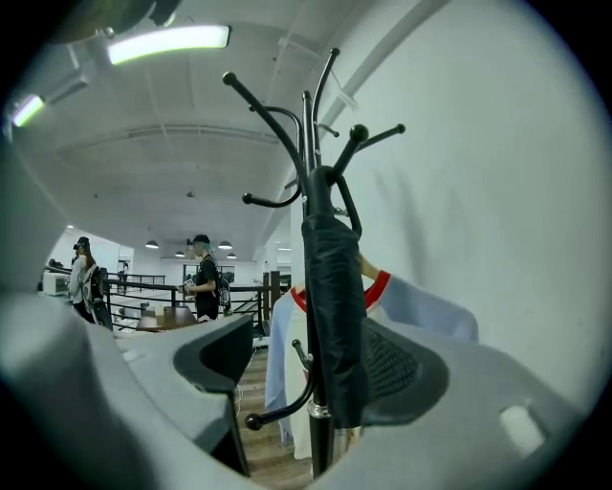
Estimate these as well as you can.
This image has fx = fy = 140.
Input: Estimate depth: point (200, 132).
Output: ~1761 mm
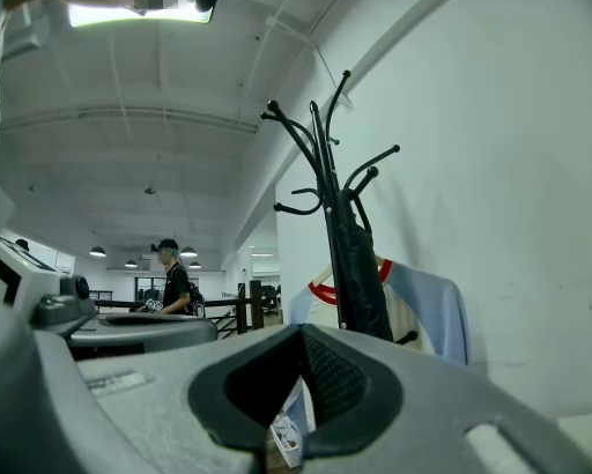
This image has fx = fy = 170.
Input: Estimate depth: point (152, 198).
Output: ~3641 mm
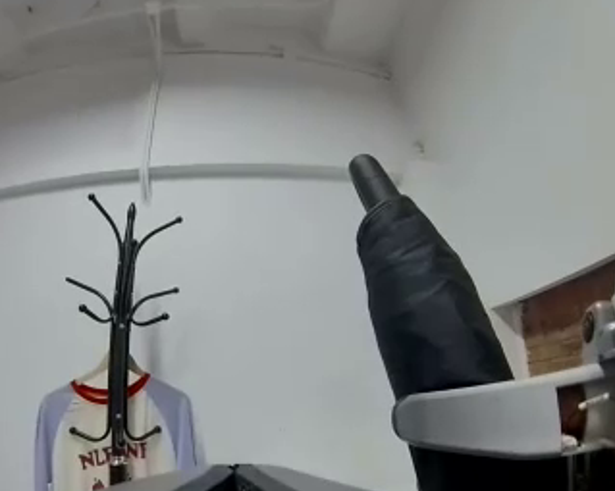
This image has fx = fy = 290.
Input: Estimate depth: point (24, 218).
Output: ~1056 mm
